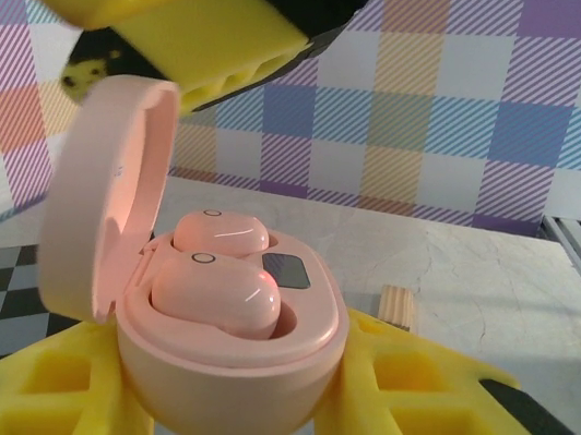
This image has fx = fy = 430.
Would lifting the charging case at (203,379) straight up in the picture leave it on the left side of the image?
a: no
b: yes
b

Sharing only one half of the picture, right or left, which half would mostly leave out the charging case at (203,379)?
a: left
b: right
b

